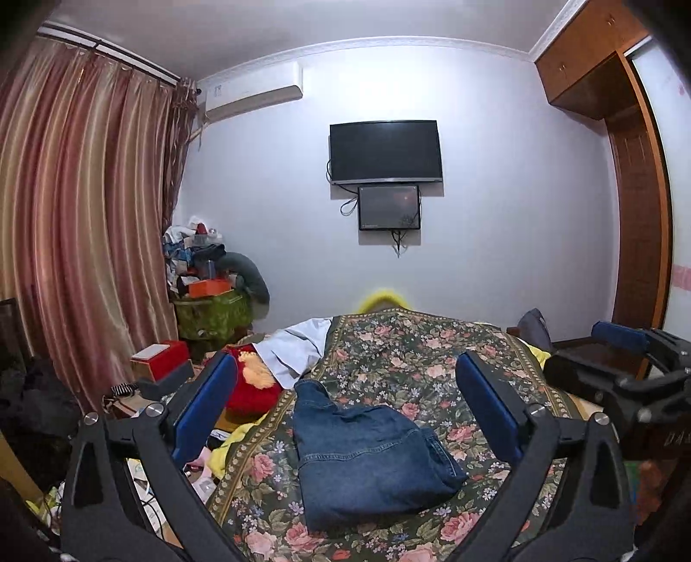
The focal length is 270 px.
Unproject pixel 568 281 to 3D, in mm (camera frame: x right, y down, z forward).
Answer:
(1780, 24, 1571)

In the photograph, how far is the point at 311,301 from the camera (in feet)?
6.351

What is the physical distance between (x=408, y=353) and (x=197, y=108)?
252.7cm

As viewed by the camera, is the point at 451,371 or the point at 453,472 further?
the point at 451,371

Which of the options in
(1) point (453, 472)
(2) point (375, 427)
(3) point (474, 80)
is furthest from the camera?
(3) point (474, 80)

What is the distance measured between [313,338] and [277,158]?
55.88 inches

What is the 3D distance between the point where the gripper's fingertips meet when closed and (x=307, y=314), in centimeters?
186.2

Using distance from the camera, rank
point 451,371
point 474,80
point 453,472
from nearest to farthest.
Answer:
point 453,472 < point 451,371 < point 474,80

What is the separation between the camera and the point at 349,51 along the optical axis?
5.084 feet

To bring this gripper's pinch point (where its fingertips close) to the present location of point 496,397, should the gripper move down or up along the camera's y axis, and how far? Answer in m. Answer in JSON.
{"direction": "down", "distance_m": 0.023}

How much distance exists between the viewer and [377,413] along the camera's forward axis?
0.500m

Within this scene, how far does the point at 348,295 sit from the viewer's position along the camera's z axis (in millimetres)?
1888

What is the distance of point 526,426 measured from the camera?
0.078m

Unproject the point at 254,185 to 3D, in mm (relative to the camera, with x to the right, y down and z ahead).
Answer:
(-693, -706, 1848)

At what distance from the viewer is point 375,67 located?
61.10 inches

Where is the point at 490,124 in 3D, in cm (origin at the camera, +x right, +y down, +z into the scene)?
(106.9, -113.7, 149.9)

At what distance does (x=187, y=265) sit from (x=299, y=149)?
3.832 ft

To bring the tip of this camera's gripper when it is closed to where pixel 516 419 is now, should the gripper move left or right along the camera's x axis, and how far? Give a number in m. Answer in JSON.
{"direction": "right", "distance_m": 0.073}

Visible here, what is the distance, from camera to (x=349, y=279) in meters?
1.869

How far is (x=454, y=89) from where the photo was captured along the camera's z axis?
149.4 centimetres

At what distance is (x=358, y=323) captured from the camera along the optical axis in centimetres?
107.0

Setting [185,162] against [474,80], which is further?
[185,162]

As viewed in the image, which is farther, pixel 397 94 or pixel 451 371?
pixel 397 94

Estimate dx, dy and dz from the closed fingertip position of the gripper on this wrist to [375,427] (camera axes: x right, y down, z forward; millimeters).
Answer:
(60, 264, 342)

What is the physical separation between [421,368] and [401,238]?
1169mm

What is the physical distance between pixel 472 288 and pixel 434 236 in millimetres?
458

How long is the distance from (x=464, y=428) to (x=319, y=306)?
1.534 meters
